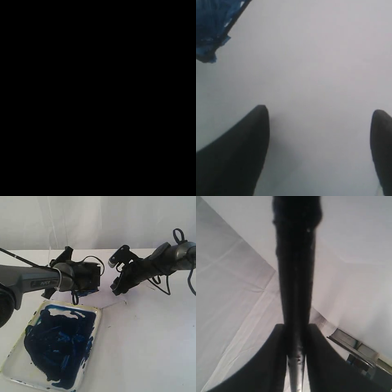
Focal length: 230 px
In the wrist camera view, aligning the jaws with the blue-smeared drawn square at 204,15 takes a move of 0.073 meters left and 0.056 meters up.
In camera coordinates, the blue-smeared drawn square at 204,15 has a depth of 0.142 meters.
